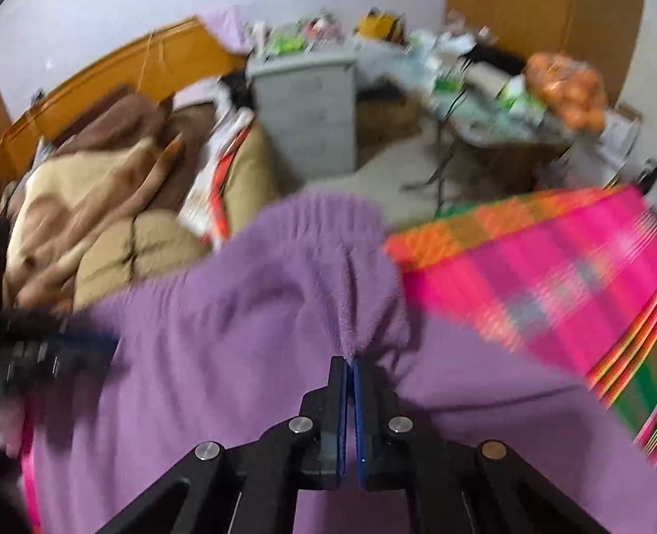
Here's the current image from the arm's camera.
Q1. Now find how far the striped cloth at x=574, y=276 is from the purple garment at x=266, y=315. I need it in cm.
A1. ~21.6 cm

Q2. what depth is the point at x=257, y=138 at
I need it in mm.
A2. ~944 mm

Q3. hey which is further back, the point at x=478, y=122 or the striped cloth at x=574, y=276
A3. the point at x=478, y=122

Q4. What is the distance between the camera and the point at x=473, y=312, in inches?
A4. ~6.3 in

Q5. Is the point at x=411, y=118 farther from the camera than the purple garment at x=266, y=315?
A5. yes

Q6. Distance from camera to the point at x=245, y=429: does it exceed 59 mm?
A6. yes

